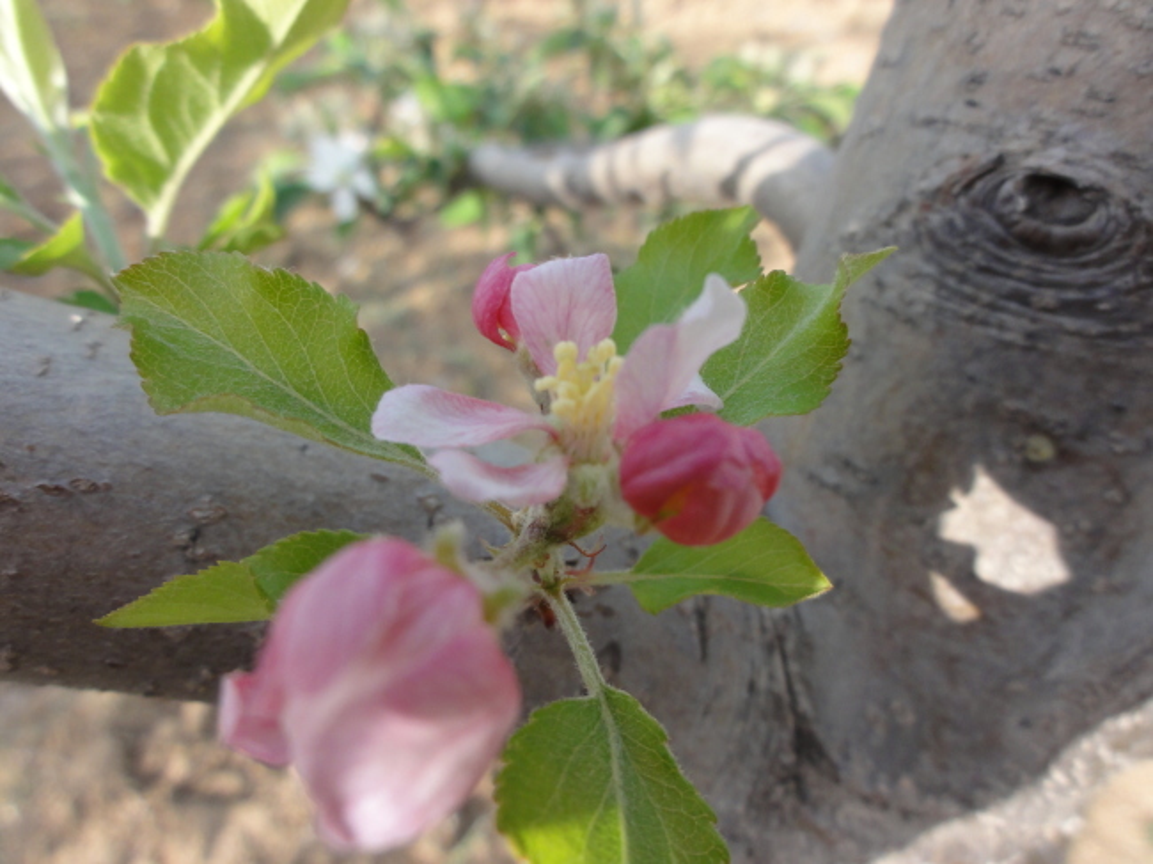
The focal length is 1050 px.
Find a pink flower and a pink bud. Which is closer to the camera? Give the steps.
Pink flower: pixel (568, 380), depth ≈ 10.0 cm
Pink bud: pixel (376, 694), depth ≈ 7.0 cm
Depths: 7.0 < 10.0
Closer: pink bud
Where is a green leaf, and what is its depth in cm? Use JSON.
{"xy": [254, 348], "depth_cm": 10.9}
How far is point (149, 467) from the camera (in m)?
0.114
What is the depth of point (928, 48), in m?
0.140
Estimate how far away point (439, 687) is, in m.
0.072
